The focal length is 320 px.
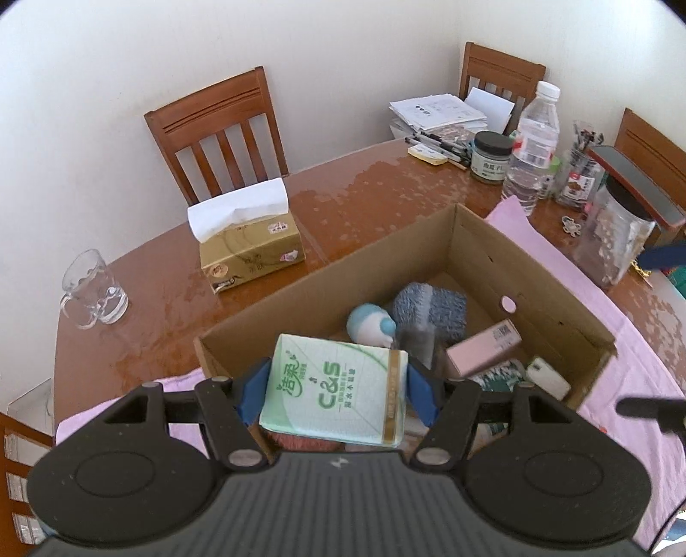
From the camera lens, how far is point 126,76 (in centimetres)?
59.5

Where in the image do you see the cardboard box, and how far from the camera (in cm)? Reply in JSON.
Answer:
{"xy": [536, 274], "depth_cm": 25.5}

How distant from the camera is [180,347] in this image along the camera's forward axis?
0.362 m

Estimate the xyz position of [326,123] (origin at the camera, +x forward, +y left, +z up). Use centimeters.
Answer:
(104.8, 4.9, 59.7)

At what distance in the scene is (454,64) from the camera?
1.096 m

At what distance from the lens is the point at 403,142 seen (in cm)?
61.8

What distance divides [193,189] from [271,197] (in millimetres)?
682

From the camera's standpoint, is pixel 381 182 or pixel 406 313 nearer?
pixel 406 313

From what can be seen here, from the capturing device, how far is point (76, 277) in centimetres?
33.6

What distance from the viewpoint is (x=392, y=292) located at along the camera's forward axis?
0.352 metres

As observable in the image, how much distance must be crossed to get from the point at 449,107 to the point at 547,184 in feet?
2.290

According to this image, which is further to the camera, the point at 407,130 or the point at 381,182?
the point at 407,130

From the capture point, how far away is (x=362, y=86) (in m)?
1.006

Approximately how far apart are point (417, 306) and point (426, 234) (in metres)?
0.074

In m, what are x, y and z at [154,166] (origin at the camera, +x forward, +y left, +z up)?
(0.835, 0.586, 0.385)

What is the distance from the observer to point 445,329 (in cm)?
30.8

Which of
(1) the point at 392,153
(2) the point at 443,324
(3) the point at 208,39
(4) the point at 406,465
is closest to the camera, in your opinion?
(4) the point at 406,465

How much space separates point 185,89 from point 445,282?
89.6 cm
